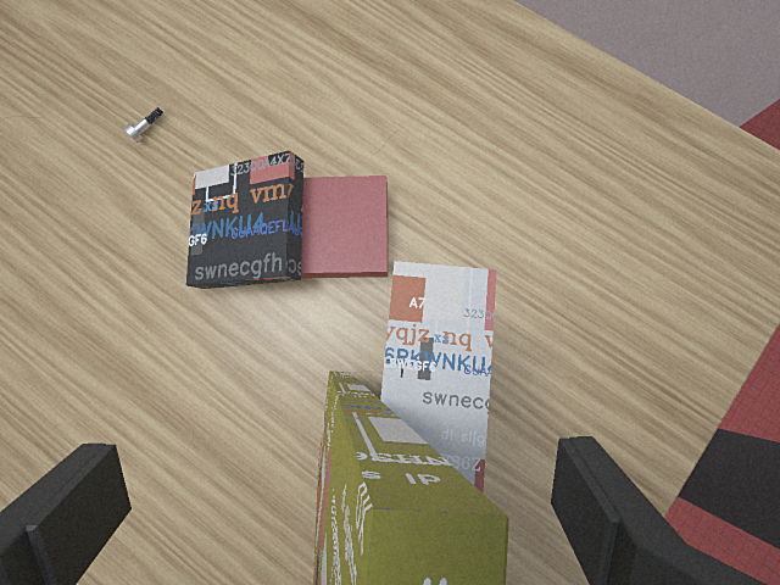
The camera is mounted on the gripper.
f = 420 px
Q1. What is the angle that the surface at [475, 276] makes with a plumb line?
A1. roughly 90°

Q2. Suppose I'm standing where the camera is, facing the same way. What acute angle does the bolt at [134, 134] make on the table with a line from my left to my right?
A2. roughly 44°

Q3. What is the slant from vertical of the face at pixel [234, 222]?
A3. roughly 70°

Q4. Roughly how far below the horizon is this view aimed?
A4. roughly 81°

